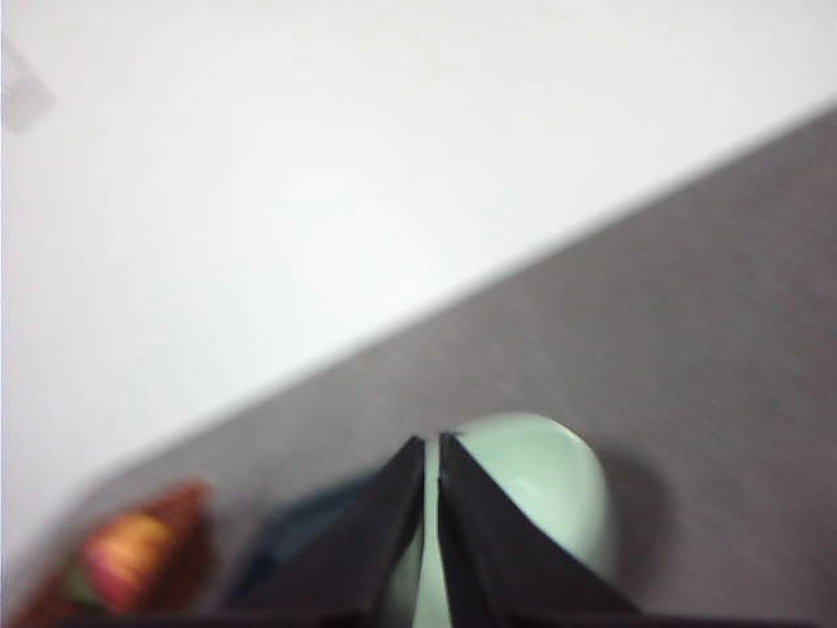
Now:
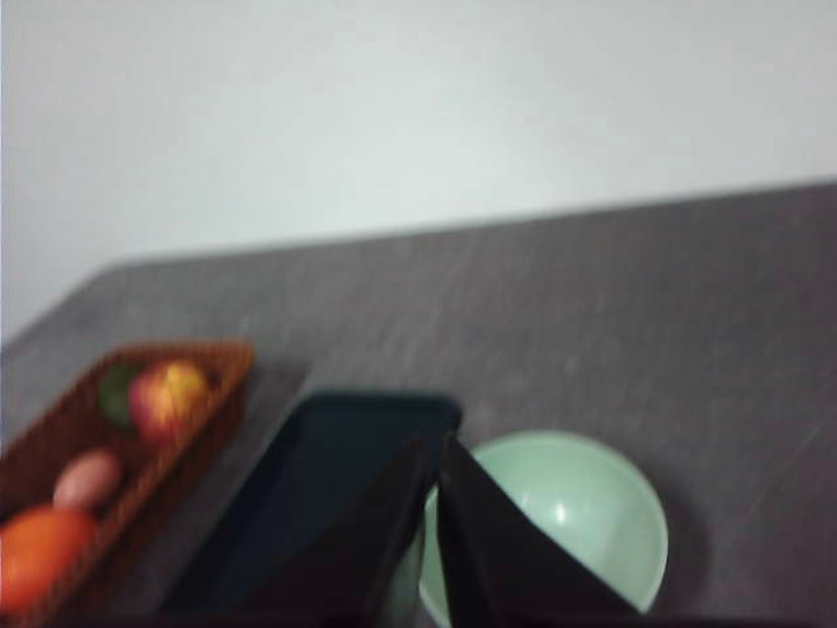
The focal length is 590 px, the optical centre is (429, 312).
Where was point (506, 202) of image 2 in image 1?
[436, 290]
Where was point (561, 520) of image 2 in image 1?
hidden
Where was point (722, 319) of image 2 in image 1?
[638, 300]
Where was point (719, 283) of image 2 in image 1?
[629, 275]
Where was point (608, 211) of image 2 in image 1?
[526, 266]
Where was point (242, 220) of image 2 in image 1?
[206, 396]
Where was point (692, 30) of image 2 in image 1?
[526, 92]
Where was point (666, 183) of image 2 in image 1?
[564, 224]
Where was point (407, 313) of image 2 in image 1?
[364, 411]
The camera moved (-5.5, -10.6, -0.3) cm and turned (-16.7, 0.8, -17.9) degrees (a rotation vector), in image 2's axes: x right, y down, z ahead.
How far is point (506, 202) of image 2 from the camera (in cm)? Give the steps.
Same point in image 1: (436, 290)
Lens distortion: small
Without the rotation = (436, 290) rotated by (16.7, -0.8, 17.9) degrees = (463, 116)
Disparity in y = 116 - 202 = -86 px
Pixels from centre = 116 - 312 = -196 px
Depth = (focal length × move down - pixels from centre × move ahead) / disparity = (590 × (-10.6) - (-196) × (-0.3)) / (-86) = (-6254 - 58.8) / (-86) = -6312.8 / (-86) = 73.4 cm
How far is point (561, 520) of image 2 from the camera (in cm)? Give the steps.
Same point in image 1: hidden, so can't triangulate
Estimated depth ≈ 37.5 cm
